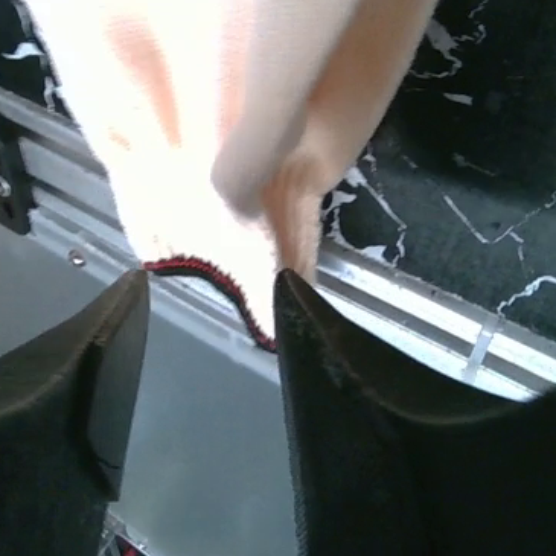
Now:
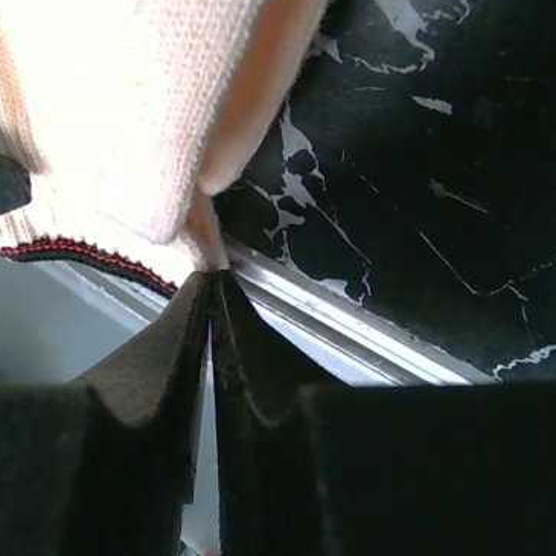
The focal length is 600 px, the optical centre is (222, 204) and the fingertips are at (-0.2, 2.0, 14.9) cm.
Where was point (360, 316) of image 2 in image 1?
[392, 277]
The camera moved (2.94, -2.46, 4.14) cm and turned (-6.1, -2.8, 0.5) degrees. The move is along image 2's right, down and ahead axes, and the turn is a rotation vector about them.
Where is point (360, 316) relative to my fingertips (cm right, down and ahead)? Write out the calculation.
Same point in image 1: (392, 277)
Lens distortion: small
With the camera's turn undone = (392, 277) rotated by (6.1, 2.8, -0.5) degrees = (423, 212)
Shift in y = 212 - 316 = -104 px
Pixels from centre = 212 - 204 = 8 px
Depth = (focal length * move down - pixels from centre * move ahead) / shift = (600 * (-2.46) - 8 * 4.14) / (-104) = (-1476 - 33.12) / (-104) = -1509.12 / (-104) = 14.5 cm
Right of the camera = (x - centre x) * depth / focal length = (360 - 222) * 14.5 / 600 = 3.3 cm
Down from the camera = (y - centre y) * depth / focal length = (316 - 204) * 14.5 / 600 = 2.7 cm
From the fingertips = (right, down, depth) - fingertips = (3.3, 2.7, 14.5) - (-0.2, 2.0, 14.9) = (3.5, 0.7, -0.4) cm
Is that point where the fingertips would close? maybe
